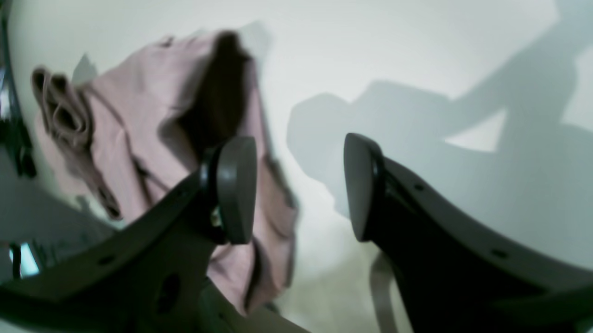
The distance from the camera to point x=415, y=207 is 70 millimetres.
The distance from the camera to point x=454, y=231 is 60 millimetres.
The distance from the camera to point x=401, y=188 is 78 millimetres.
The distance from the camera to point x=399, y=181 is 79 millimetres.
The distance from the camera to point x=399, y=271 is 81 millimetres.
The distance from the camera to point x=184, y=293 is 74 millimetres.
